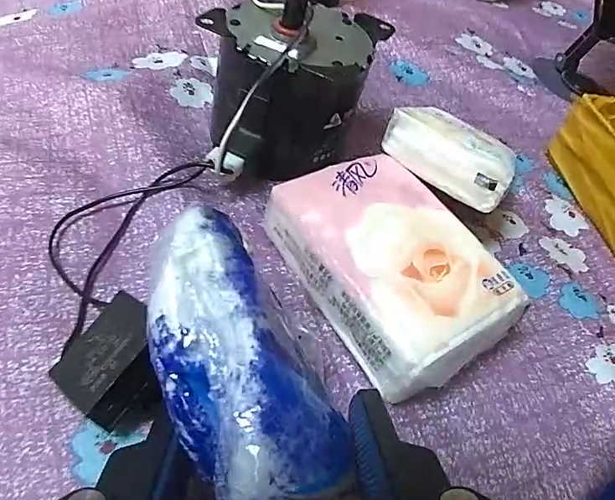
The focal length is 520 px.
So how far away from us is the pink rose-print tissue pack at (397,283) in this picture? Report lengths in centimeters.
about 14.4 cm
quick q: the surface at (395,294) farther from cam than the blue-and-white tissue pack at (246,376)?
yes
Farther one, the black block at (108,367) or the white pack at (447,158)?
the white pack
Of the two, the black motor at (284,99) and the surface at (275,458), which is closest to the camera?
the surface at (275,458)
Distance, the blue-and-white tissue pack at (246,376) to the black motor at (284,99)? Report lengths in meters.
about 0.111 m
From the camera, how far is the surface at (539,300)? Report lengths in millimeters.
about 185 mm
